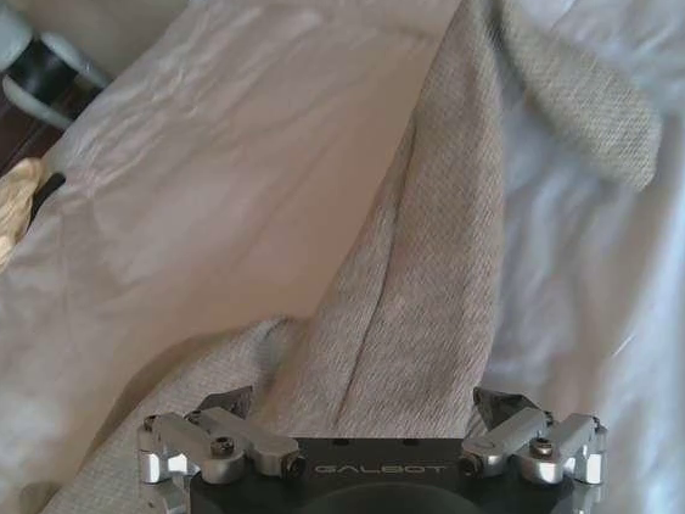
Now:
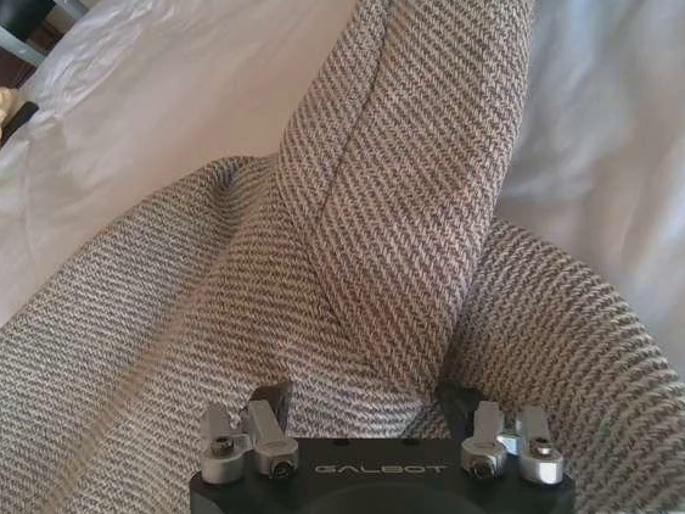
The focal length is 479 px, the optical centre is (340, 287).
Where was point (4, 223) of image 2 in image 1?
[45, 306]
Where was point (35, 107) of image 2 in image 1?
[63, 178]
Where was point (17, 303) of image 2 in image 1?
[67, 394]
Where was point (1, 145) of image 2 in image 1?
[32, 216]
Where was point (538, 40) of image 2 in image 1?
[511, 237]
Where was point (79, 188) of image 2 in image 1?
[118, 283]
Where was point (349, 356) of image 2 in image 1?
hidden
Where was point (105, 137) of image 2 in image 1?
[139, 234]
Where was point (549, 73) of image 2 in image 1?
[518, 270]
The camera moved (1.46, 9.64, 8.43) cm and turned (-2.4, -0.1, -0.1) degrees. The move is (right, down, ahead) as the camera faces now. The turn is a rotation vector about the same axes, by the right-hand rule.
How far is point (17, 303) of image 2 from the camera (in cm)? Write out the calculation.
Same point in image 1: (67, 394)
Lens distortion: small
With the camera's turn undone = (67, 394) rotated by (2.4, 0.1, 0.1) degrees = (70, 373)
Disparity in y = 373 - 303 = 70 px
Pixels from centre = 373 - 287 = 86 px
Depth = (focal length × move down - pixels from centre × move ahead) / disparity = (479 × 9.64 - 86 × 8.43) / 70 = (4617.56 - 724.98) / 70 = 3892.58 / 70 = 55.6 cm
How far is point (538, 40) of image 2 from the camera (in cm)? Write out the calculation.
Same point in image 1: (511, 237)
Lens distortion: small
With the camera's turn undone = (511, 237) rotated by (2.4, 0.1, 0.1) degrees = (513, 217)
Disparity in y = 217 - 40 = 177 px
Pixels from centre = 217 - 287 = -70 px
Depth = (focal length × move down - pixels from centre × move ahead) / disparity = (479 × 9.64 - (-70) × 8.43) / 177 = (4617.56 - (-590.1)) / 177 = 5207.66 / 177 = 29.4 cm
